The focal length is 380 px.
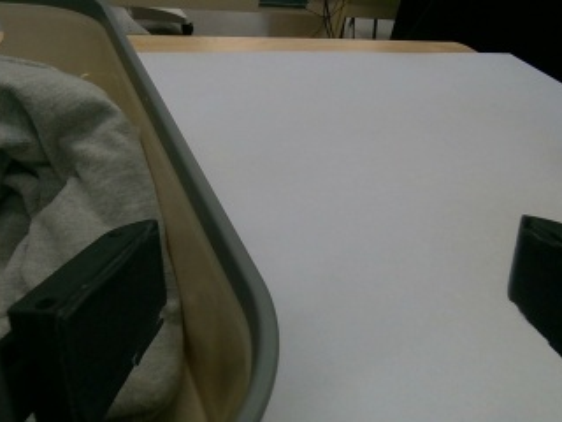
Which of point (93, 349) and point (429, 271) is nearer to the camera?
point (93, 349)

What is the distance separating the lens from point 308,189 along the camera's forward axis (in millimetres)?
274

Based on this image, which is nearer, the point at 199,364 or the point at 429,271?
the point at 199,364

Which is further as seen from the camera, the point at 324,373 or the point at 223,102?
the point at 223,102

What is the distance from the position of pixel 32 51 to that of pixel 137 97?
11.8 cm

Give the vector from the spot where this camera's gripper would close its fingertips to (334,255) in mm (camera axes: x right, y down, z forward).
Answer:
(18, 20, 119)

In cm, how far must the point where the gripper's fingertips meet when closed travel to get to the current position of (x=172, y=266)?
7.1

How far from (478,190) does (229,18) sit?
2193 millimetres

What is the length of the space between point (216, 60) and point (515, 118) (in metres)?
0.35

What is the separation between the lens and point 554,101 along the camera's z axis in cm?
50.8

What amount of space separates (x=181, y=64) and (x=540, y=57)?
4.463 feet

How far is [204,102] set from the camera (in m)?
0.34

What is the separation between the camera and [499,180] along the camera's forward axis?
33.4 cm

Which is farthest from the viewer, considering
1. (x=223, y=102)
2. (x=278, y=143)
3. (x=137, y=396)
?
(x=223, y=102)

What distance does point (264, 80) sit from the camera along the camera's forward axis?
0.39 m

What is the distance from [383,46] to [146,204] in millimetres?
557

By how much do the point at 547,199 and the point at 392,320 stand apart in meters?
0.22

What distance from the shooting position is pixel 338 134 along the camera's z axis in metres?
0.34

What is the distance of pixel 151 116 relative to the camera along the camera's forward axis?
0.15 meters

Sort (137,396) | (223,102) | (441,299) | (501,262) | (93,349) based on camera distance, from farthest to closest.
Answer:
(223,102) > (501,262) > (441,299) > (137,396) > (93,349)

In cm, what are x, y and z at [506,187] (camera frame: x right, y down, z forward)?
(20.1, -2.1, 32.9)

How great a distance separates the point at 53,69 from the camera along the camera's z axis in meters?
0.16

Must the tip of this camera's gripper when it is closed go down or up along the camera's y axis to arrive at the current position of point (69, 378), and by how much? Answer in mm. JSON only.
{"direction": "down", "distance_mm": 18}

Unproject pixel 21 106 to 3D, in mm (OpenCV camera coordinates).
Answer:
(-94, -38, 142)

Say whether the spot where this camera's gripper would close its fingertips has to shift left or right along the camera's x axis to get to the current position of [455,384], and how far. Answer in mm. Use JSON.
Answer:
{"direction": "right", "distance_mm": 72}

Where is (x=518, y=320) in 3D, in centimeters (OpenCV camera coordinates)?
(14.1, 6.5, 21.8)

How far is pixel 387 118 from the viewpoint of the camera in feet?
1.24
